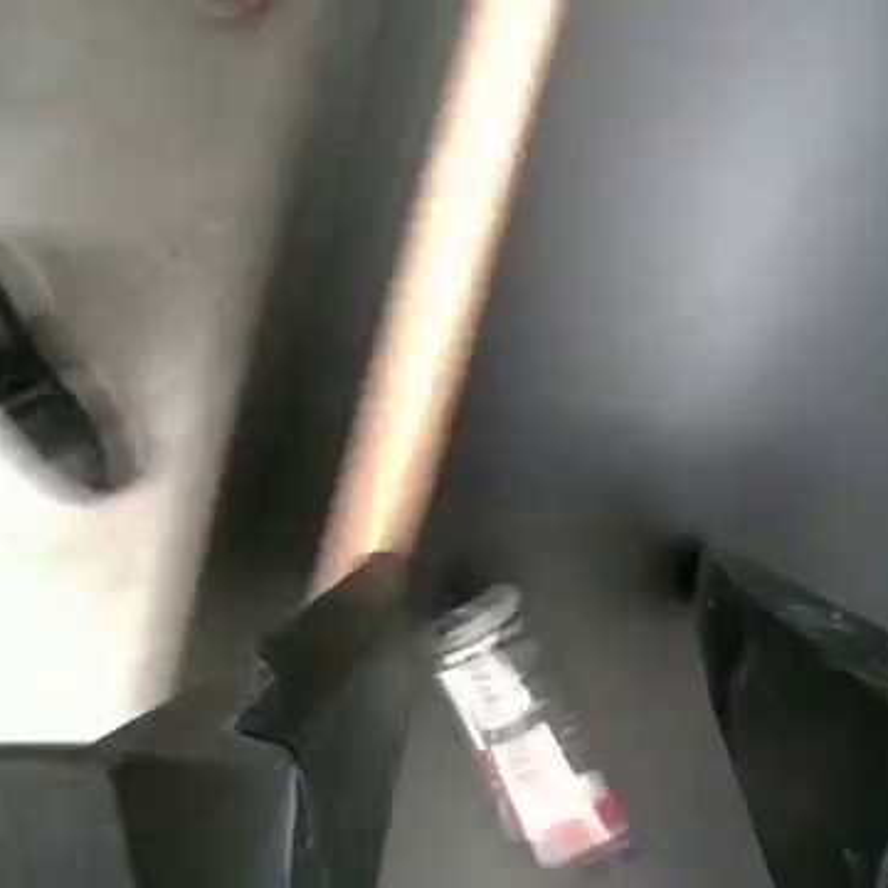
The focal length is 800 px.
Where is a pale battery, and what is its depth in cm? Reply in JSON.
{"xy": [521, 738], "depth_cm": 11.7}
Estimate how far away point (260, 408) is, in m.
0.113
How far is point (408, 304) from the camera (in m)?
0.110
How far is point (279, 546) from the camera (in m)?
0.116
